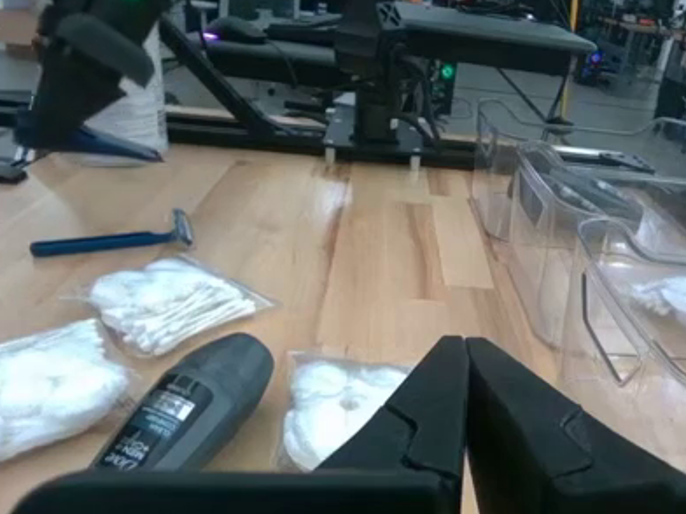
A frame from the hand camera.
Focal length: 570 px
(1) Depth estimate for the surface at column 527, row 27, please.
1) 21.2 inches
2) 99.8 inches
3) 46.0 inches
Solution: 3) 46.0 inches
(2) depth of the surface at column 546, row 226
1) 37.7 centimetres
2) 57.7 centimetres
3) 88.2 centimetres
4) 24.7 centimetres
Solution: 1) 37.7 centimetres
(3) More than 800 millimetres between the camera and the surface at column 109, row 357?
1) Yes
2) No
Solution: 2) No
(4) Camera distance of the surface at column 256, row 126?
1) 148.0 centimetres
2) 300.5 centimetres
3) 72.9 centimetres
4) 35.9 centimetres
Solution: 3) 72.9 centimetres
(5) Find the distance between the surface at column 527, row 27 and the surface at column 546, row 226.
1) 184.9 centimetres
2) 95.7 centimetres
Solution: 2) 95.7 centimetres
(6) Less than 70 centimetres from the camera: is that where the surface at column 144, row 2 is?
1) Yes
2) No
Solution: 1) Yes
